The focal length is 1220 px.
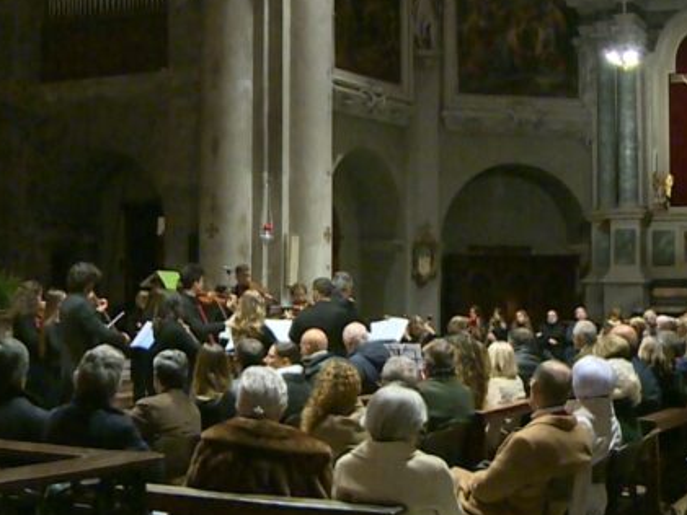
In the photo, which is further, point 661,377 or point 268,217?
point 268,217

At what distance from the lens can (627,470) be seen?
6.09m

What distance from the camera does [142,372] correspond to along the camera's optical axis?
949cm

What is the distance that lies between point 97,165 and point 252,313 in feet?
36.7

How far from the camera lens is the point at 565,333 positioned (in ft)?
55.3

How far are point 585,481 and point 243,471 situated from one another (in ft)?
5.51

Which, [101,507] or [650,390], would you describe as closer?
[101,507]

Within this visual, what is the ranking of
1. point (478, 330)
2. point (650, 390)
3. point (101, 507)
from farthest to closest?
point (478, 330) → point (650, 390) → point (101, 507)

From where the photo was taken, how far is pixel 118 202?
792 inches

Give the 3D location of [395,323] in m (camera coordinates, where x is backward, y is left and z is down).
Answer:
(-9.25, -0.40, 0.50)

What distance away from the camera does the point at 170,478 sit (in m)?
5.70

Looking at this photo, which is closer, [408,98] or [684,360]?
[684,360]

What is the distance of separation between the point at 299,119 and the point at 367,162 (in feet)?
20.4

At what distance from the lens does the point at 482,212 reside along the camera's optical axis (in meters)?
24.7

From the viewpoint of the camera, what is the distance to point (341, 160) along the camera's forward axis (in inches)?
844

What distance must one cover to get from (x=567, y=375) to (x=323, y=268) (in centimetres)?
1057

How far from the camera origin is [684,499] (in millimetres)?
8106

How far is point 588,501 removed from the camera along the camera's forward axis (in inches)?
226

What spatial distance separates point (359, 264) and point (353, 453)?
18.1m

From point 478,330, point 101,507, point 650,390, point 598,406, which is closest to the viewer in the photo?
point 101,507

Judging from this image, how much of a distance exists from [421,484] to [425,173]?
60.1 feet

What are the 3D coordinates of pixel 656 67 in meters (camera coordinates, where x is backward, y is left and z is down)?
(-22.90, -5.96, -3.62)

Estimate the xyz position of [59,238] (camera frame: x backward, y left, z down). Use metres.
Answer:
(-19.09, 4.37, -0.29)
